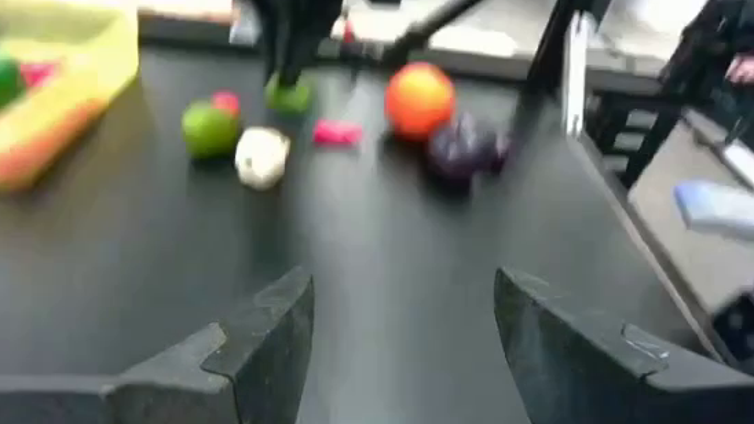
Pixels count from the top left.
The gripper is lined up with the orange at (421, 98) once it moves 45 millimeters to the right and 5 millimeters up.
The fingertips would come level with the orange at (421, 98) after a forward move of 363 millimeters.
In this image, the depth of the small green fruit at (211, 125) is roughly 400 millimeters.
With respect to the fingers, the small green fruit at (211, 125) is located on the left.
